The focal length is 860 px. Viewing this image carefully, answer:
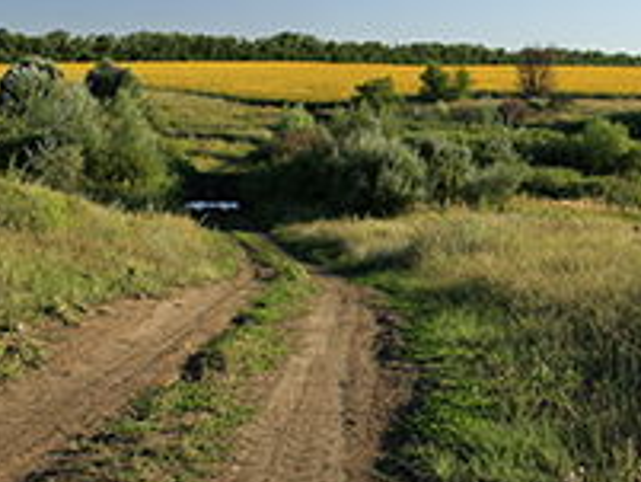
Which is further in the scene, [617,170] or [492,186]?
[617,170]

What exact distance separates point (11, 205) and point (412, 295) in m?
10.2

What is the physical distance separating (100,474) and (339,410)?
2740mm

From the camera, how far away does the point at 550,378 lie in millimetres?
8738

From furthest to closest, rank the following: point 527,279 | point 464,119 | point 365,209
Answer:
point 464,119 > point 365,209 > point 527,279

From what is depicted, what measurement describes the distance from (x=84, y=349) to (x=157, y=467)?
3.75 meters

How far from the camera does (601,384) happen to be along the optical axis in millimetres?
8341

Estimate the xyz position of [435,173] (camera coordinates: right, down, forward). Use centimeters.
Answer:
(463, -277, 3635)

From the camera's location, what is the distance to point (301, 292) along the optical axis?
15.2 meters

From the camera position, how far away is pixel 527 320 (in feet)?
37.3

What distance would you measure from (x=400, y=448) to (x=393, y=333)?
5.02 meters

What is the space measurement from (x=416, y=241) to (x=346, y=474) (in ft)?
51.0

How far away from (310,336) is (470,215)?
18.5m

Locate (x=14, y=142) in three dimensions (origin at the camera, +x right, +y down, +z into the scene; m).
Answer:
(-14.88, -4.77, 40.35)

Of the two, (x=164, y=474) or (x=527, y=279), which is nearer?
(x=164, y=474)

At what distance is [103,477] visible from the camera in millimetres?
5546

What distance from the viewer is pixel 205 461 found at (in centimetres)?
604

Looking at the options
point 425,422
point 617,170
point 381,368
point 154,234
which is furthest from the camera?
point 617,170

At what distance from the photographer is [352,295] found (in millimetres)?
15585

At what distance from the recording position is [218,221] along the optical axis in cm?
3693

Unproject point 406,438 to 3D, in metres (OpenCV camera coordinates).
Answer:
(0.67, 1.61, 7.06)

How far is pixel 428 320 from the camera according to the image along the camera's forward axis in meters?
12.6

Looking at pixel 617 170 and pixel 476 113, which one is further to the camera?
pixel 476 113
